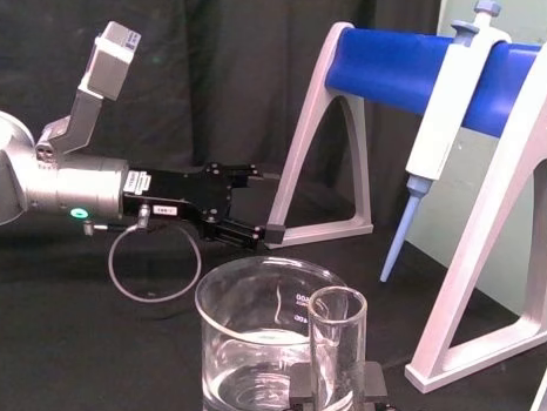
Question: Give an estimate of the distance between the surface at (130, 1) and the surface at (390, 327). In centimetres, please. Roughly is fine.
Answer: 64 centimetres

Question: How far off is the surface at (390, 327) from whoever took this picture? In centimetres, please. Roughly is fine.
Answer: 47 centimetres

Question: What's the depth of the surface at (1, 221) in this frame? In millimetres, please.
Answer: 428 millimetres

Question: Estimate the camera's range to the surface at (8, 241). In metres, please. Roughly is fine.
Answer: 0.57 metres

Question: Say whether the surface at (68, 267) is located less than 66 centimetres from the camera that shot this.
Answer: yep

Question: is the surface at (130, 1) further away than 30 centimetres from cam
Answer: yep

